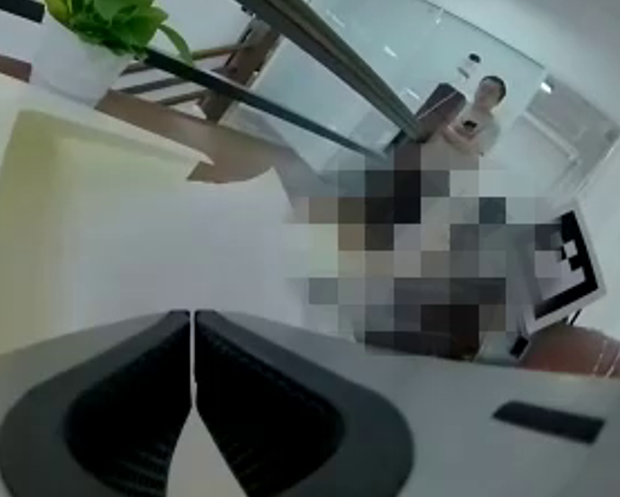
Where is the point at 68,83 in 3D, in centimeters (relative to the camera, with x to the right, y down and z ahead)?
(-22.5, -15.1, 23.8)

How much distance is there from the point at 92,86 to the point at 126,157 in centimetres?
8.6

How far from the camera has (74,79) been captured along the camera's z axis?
0.236 meters

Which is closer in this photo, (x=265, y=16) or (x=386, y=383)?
(x=386, y=383)

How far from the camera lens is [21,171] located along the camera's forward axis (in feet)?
0.621

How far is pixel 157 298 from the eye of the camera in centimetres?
23.7

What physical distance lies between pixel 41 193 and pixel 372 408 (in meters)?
0.255

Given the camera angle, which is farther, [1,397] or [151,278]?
[151,278]

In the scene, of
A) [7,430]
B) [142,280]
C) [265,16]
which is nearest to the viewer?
[7,430]

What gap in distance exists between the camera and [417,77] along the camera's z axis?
3.460 metres

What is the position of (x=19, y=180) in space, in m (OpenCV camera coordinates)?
(-0.211, -0.040, 0.185)

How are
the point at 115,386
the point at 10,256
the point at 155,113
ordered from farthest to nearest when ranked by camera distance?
1. the point at 155,113
2. the point at 10,256
3. the point at 115,386

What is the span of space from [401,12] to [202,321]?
4362 mm

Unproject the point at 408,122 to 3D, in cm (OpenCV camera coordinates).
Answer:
(43.3, -50.4, 140.1)

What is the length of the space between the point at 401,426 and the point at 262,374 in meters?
0.032

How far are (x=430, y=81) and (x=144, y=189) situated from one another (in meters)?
3.834

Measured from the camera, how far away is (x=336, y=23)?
369.5 centimetres

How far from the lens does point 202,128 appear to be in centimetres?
52.1

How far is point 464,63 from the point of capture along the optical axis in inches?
57.94

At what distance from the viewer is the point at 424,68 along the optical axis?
11.221 feet

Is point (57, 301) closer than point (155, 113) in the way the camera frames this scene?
Yes

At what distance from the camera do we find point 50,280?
177 mm

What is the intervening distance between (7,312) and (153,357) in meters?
0.140
